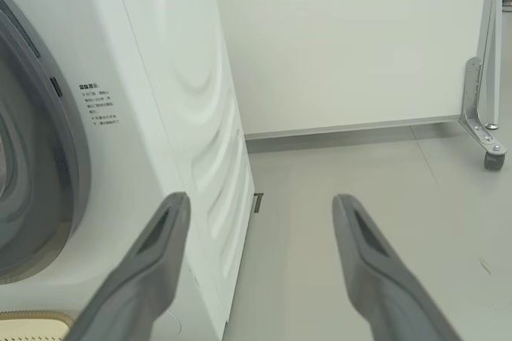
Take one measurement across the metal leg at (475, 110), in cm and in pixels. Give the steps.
Actual size ≈ 24.5 cm
Opposite edges: (464, 71), (492, 169)
Apparent size = √((492 − 464)² + (169 − 71)²) = 102 px
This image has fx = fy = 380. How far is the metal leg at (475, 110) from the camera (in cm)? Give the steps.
Depth = focal length × actual size ÷ apparent size = 380 × 24.5 ÷ 102 = 91.3 cm
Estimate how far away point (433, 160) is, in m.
0.929
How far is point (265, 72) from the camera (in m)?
0.945
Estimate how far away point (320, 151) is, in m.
1.068
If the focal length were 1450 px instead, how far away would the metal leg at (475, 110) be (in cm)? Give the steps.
Depth = focal length × actual size ÷ apparent size = 1450 × 24.5 ÷ 102 = 348.3 cm
